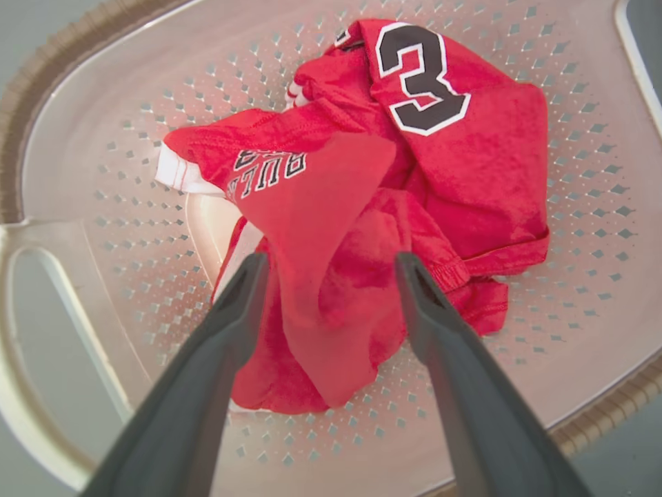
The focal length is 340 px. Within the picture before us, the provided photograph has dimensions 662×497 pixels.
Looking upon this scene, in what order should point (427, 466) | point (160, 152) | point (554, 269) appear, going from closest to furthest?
point (427, 466)
point (160, 152)
point (554, 269)

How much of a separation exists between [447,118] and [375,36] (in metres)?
0.061

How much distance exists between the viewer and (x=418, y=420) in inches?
7.12

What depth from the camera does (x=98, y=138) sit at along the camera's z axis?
0.517ft

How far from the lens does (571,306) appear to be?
7.63 inches

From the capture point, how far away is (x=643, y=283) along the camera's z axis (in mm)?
166

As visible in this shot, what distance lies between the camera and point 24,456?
28.4 cm

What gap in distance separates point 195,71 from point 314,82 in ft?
0.206

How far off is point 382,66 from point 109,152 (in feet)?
0.501

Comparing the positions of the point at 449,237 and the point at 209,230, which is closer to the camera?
the point at 449,237

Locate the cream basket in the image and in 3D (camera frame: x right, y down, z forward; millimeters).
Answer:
(660, 275), at (166, 14, 159)

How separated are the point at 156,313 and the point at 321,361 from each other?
0.104 meters

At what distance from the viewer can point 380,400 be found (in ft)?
0.673

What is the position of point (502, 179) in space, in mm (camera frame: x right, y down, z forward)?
(99, -40, 189)

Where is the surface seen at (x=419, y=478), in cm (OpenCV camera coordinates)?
(3.9, 10.1, 14.7)

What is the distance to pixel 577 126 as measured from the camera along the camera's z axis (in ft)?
0.609

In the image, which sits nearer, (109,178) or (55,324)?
(109,178)

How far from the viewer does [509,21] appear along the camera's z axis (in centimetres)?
18.0
